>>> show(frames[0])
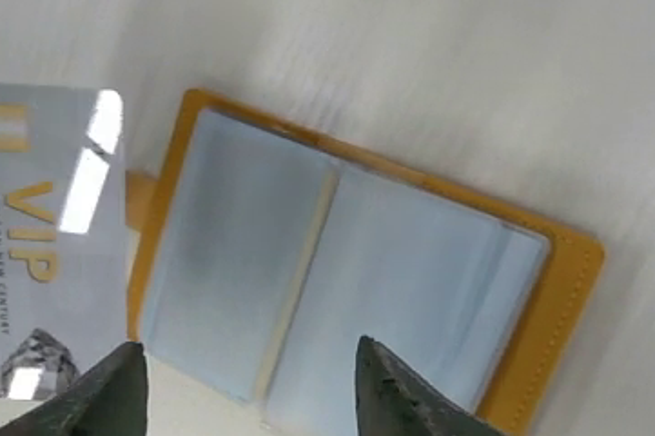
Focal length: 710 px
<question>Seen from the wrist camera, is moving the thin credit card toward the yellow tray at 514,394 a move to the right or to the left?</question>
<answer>right</answer>
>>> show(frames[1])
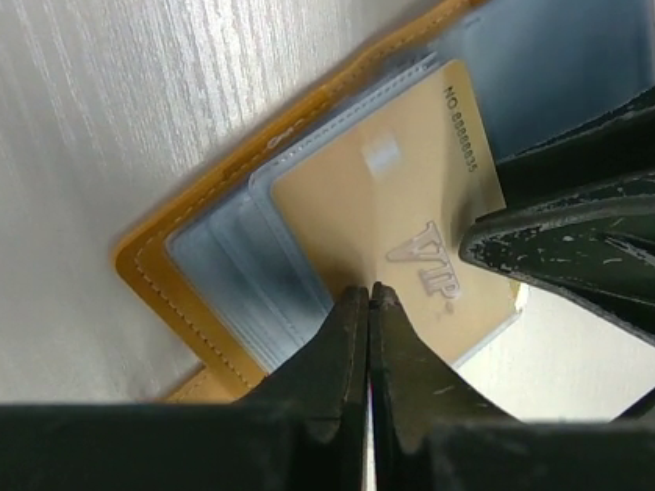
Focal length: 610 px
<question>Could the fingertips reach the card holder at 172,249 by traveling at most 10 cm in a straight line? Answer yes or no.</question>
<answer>yes</answer>
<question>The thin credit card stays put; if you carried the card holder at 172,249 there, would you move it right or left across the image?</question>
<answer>right</answer>
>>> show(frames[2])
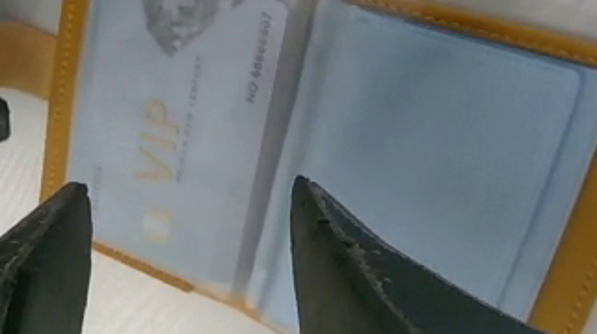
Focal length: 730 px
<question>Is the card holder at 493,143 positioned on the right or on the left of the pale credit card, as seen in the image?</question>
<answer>right</answer>
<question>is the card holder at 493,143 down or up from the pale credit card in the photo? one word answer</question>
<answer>down</answer>
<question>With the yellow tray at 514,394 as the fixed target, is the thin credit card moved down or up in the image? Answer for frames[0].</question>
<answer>down</answer>
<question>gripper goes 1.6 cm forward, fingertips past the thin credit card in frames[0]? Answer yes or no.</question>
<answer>no</answer>
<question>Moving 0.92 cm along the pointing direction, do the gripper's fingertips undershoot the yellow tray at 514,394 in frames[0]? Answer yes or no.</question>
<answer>yes</answer>
